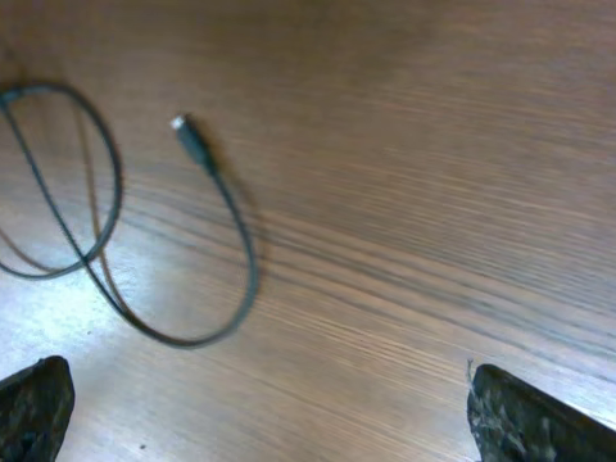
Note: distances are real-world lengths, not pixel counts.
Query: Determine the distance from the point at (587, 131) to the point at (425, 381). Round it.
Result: 14 centimetres
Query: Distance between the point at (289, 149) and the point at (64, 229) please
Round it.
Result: 18 centimetres
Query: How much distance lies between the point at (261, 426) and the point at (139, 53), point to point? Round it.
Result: 24 centimetres
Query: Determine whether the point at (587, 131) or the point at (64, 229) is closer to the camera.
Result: the point at (587, 131)
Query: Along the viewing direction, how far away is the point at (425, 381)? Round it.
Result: 22 centimetres
